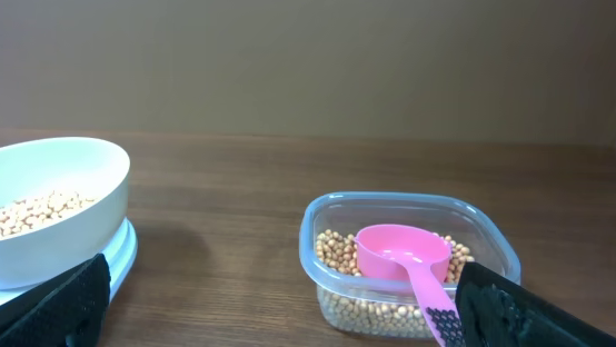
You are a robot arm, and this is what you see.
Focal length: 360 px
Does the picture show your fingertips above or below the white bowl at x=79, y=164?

below

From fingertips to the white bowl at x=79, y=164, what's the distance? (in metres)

0.358

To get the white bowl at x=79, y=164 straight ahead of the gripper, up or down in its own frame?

down

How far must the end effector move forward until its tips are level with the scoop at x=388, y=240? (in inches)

7.3

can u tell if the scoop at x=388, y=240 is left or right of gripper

right

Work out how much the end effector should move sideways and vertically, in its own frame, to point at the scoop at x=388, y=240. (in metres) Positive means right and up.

(0.091, -0.138)

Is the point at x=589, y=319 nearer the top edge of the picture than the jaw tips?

no

